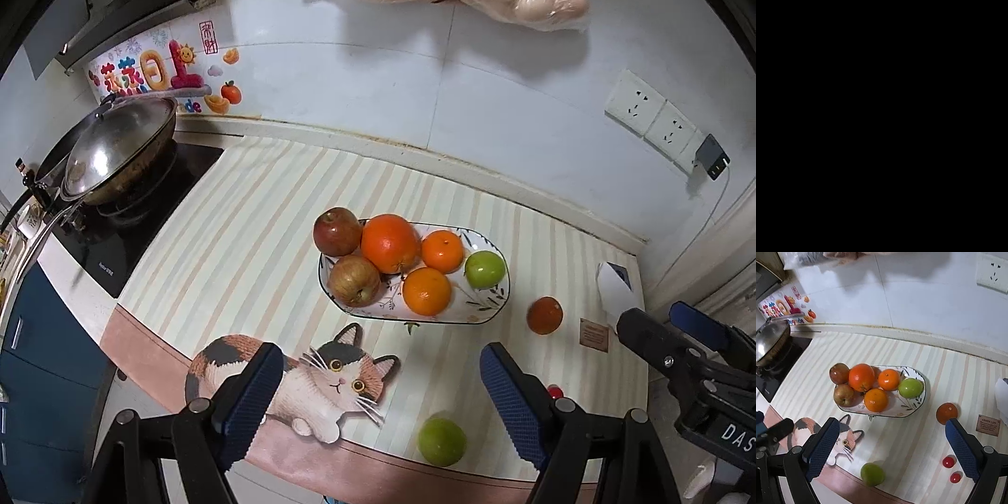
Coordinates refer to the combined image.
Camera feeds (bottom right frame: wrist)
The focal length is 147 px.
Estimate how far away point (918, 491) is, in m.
0.269
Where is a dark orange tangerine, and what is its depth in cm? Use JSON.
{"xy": [947, 413], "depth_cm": 31.3}
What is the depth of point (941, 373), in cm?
42.9
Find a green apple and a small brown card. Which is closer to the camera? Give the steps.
Green apple: pixel (910, 387), depth ≈ 36.6 cm
Small brown card: pixel (988, 427), depth ≈ 31.5 cm
Compare the depths: 31.5 < 36.6
Answer: small brown card
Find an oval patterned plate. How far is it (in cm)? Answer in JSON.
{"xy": [911, 410], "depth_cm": 36.0}
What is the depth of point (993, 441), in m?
0.291
